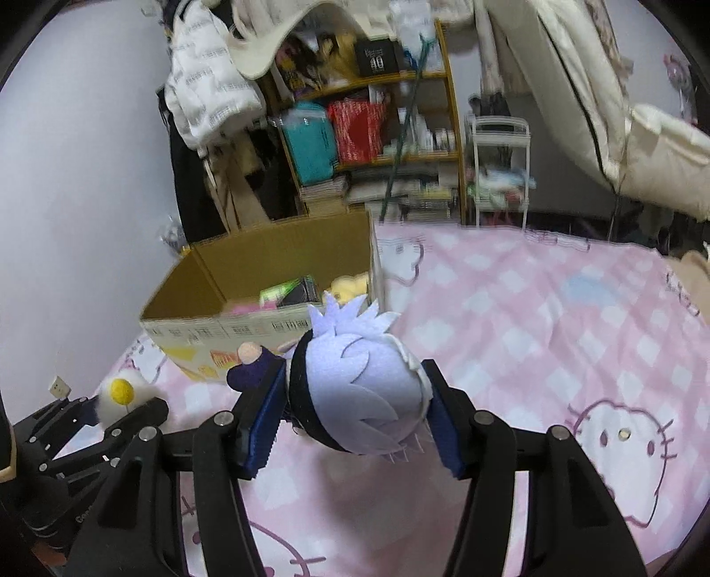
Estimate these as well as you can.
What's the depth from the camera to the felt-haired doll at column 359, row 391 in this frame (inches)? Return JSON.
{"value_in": 3.5}
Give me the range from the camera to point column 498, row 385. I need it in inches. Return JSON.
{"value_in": 8.7}
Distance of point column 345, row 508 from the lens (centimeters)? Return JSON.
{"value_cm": 17.0}
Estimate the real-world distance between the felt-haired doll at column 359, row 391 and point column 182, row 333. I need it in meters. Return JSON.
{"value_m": 0.203}
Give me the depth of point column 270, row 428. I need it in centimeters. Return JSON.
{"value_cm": 8.2}
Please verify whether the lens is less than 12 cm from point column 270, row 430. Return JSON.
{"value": true}
